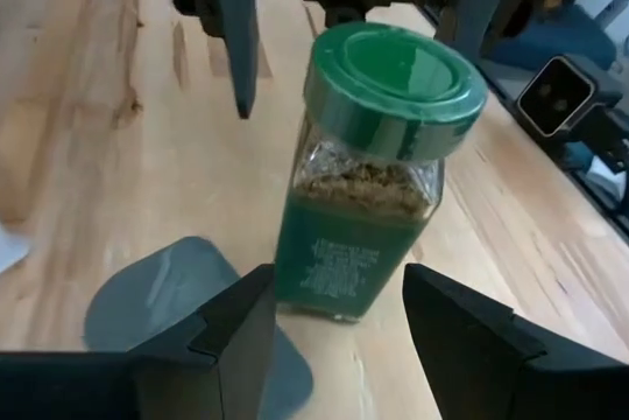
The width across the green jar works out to 3.8 centimetres.
